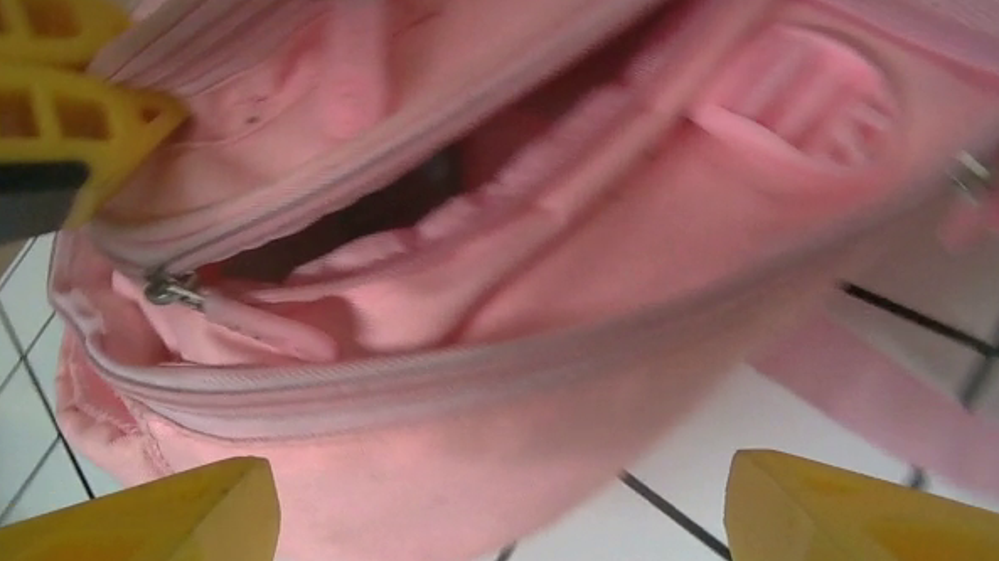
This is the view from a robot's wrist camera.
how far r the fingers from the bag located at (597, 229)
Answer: 8.0 cm.
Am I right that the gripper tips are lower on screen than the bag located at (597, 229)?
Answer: Yes.
